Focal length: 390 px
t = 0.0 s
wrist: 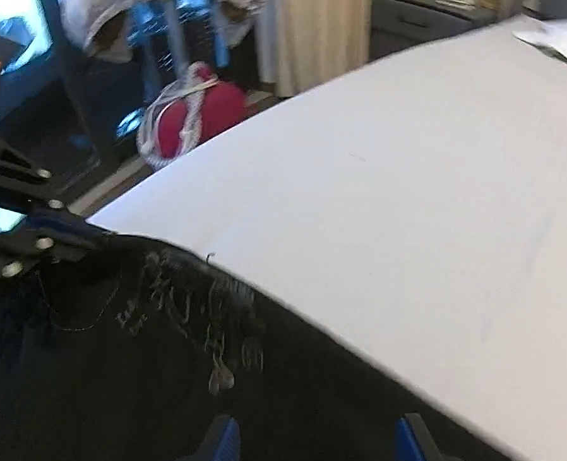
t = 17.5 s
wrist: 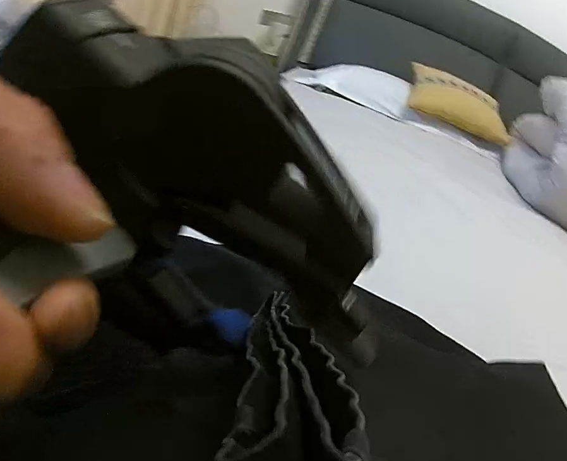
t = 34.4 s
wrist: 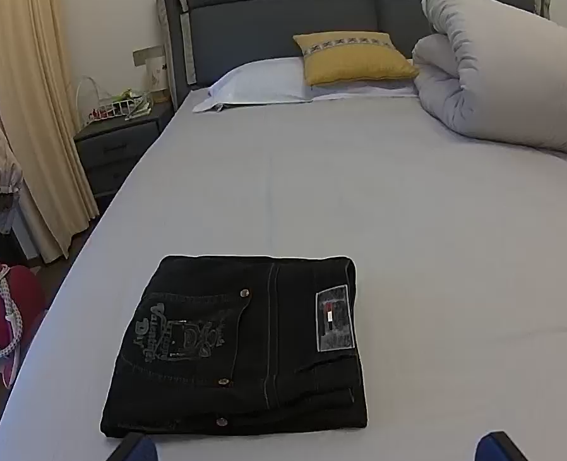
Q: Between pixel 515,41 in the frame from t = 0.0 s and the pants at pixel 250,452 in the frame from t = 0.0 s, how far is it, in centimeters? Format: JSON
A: {"estimate_cm": 104.9}
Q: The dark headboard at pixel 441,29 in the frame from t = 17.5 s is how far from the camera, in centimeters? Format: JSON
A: {"estimate_cm": 155.4}
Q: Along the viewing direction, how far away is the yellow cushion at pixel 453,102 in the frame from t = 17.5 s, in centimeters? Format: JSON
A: {"estimate_cm": 129.0}
